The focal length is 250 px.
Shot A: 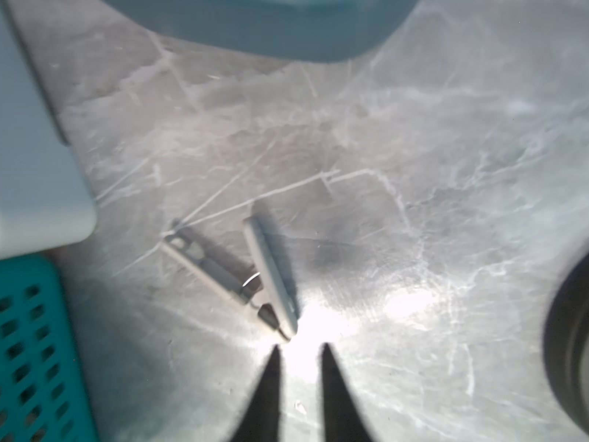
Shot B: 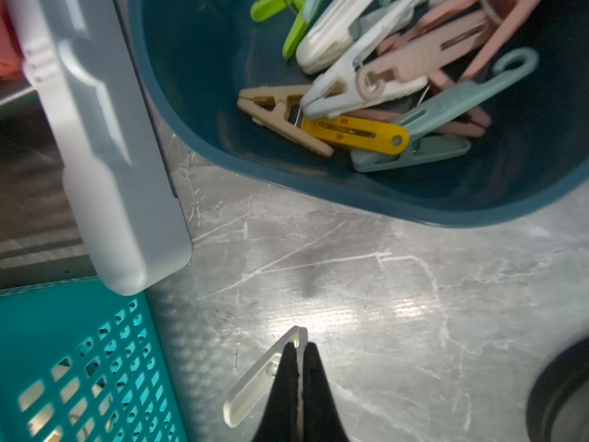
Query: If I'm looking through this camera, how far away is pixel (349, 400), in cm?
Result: 18 centimeters.
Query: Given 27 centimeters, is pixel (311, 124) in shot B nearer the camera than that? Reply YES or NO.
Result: YES.
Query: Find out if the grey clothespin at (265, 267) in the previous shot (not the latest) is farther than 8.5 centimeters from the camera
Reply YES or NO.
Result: YES.
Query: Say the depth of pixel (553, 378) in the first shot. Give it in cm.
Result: 12 centimeters.
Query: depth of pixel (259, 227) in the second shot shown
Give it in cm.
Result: 16 centimeters.
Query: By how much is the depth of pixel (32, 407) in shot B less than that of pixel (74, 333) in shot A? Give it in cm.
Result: 5 centimeters.
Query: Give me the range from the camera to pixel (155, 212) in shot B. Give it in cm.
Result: 15 centimeters.
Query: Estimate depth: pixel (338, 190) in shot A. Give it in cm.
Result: 12 centimeters.
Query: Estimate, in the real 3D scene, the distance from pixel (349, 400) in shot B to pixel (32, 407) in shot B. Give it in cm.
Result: 17 centimeters.
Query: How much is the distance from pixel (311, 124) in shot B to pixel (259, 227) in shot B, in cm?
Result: 7 centimeters.
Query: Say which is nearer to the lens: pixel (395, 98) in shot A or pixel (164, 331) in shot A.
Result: Pixel (395, 98) in shot A.
